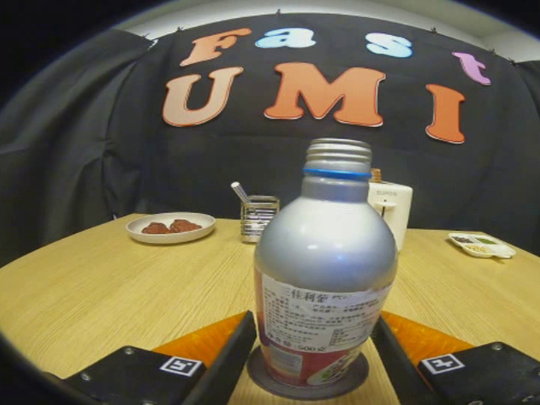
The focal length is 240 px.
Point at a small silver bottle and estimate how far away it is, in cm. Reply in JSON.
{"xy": [324, 259], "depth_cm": 9.2}
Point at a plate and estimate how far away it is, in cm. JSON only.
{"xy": [191, 237], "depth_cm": 43.6}
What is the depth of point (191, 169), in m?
0.785
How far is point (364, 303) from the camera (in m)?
0.099
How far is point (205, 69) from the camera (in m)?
0.678
